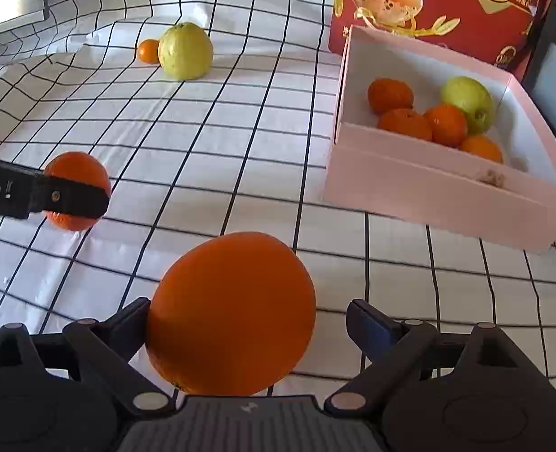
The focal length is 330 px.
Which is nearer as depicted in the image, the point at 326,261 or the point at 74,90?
the point at 326,261

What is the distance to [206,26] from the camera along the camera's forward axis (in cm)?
35.6

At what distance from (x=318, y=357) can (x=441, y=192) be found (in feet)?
0.419

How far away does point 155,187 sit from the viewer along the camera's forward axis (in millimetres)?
237

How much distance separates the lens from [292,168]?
255 mm

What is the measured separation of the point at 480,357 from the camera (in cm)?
6.9

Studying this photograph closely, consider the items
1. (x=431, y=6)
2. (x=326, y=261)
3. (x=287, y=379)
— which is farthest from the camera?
(x=431, y=6)

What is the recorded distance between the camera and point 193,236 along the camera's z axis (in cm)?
21.2

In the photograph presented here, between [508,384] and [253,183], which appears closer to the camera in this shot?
[508,384]

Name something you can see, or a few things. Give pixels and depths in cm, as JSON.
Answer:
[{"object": "tiny mandarin", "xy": [148, 51], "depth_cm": 34.5}, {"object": "large orange", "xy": [232, 316], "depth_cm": 10.0}, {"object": "yellow-green guava", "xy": [184, 51], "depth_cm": 29.7}, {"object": "pink box", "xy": [425, 190], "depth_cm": 20.2}]

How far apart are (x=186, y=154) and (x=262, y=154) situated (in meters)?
0.062

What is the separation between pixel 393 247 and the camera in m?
0.215

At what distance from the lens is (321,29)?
0.379 m

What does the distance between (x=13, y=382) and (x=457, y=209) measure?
242 mm

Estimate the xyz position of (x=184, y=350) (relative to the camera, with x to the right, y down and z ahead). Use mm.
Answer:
(-29, 39, 97)

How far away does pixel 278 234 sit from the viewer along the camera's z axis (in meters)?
0.217

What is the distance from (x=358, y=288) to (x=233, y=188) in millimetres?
112

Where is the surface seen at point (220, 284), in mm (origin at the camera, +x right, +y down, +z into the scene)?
(-18, 18, 102)
